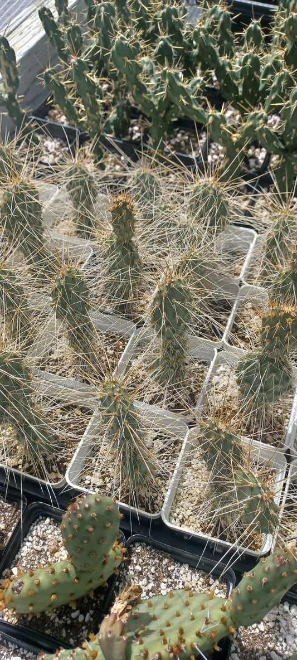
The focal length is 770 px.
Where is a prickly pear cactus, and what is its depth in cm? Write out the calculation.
Pixel: (122, 259)
Endpoints: (122, 193), (123, 315)
Apparent size = √((123 − 122)² + (315 − 193)²) = 122 px
Physical size ≈ 9.3 cm
Distance = focal length × physical size ÷ apparent size = 770 × 9.3 ÷ 122 = 58.7 cm
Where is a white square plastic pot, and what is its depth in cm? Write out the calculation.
Pixel: (214, 542)
Endpoints: (164, 520), (285, 472)
Apparent size = √((285 − 164)² + (520 − 472)²) = 130 px
Physical size ≈ 9.0 cm
Distance = focal length × physical size ÷ apparent size = 770 × 9.0 ÷ 130 = 53.3 cm
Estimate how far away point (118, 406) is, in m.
0.477
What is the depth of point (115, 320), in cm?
61.7
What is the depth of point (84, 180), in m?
0.644
